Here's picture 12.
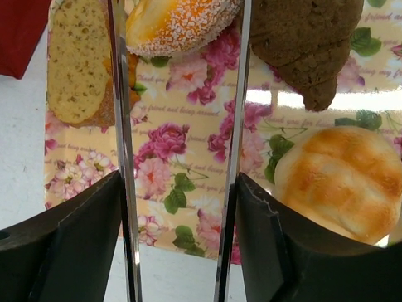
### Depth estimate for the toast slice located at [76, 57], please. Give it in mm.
265

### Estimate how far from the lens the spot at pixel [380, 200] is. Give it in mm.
186

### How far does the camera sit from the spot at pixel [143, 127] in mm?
275

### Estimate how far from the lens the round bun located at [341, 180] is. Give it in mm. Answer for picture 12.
188

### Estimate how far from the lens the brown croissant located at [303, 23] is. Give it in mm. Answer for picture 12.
191

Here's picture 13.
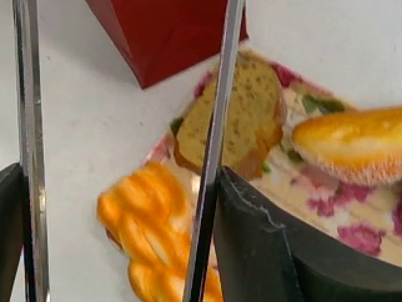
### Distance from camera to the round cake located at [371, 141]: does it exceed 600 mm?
No

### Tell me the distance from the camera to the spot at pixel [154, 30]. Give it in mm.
389

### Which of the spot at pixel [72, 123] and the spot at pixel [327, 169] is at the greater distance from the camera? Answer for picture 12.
spot at pixel [72, 123]

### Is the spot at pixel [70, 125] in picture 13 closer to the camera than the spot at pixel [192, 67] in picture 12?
No

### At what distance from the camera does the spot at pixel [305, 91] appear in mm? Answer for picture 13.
446

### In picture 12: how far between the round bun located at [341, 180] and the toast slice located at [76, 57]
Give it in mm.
221

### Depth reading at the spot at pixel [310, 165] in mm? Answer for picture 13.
431

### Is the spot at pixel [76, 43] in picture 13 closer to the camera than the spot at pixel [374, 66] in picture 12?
No

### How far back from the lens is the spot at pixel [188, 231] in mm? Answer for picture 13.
393

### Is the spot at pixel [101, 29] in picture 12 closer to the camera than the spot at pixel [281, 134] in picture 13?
Yes

